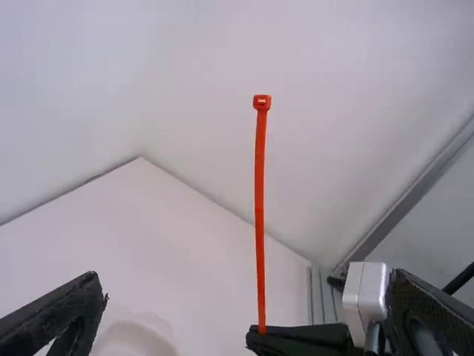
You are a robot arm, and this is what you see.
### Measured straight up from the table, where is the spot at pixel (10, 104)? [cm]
23.1

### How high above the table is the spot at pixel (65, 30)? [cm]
35.5

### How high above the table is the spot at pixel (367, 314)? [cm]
39.1

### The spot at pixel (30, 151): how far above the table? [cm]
13.4

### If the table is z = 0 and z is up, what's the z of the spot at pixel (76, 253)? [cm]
0.0

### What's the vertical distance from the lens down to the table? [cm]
47.7

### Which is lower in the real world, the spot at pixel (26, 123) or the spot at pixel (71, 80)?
spot at pixel (26, 123)

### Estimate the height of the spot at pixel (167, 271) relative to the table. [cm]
0.0

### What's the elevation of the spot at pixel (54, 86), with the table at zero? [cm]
25.9

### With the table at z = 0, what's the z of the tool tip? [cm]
41.5

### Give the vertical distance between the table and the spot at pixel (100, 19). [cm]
38.6

